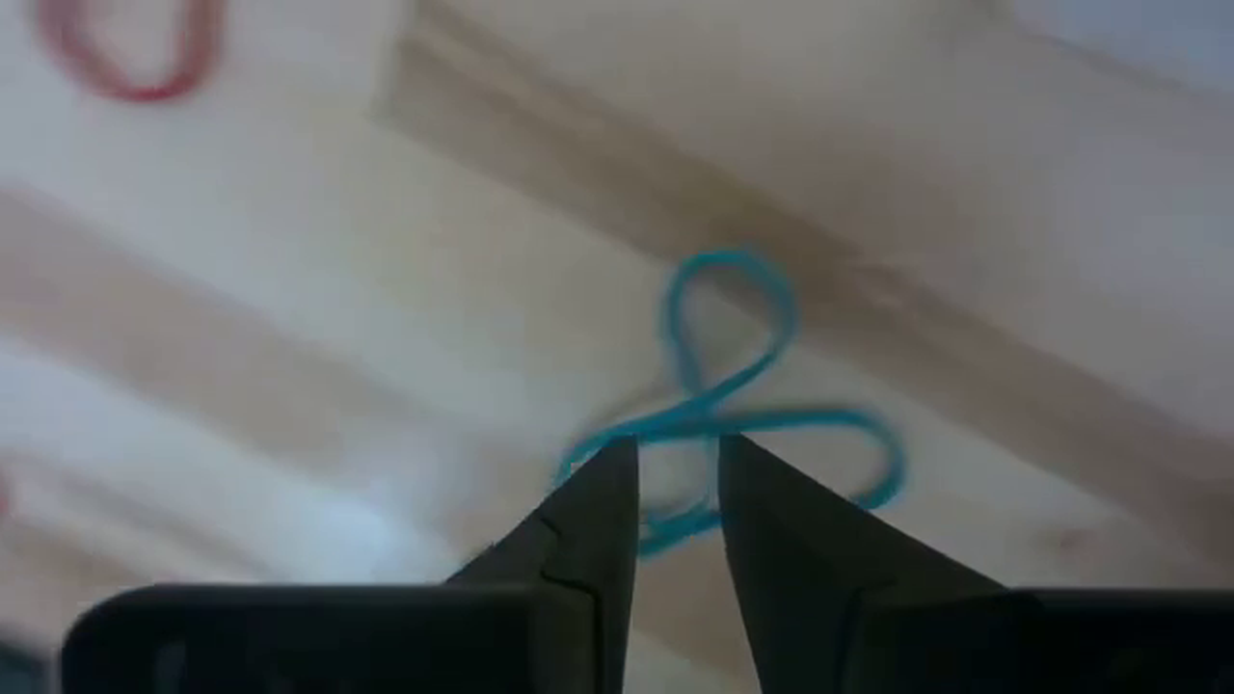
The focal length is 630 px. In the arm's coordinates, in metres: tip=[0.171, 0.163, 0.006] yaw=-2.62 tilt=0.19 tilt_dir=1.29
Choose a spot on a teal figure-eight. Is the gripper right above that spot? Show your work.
Teal figure-eight: pixel (768, 423)
Where the gripper would land: (685, 394)
Gap right in the image ≈ 0.017 m
Gap up in the image ≈ -0.005 m
Image right, in the arm's axes = (cos(yaw), sin(yaw)) = (cos(-2.62), sin(-2.62)) = (-0.867, -0.498)
Image up, in the arm's axes = (-sin(yaw), cos(yaw)) = (0.498, -0.867)
Move = gap right * image right + gap up * image up = 0.017 * (-0.867, -0.498) + (-0.005) * (0.498, -0.867) = (-0.017, -0.004) m
Target = tip + move = (0.171, 0.163) + (-0.017, -0.004) = (0.154, 0.159) m
Length of the move = sqrt((-0.017)^2 + (-0.004)^2) = 0.017 m
Lined up (within 0.02 m)? 0.017 < 0.02, so yes
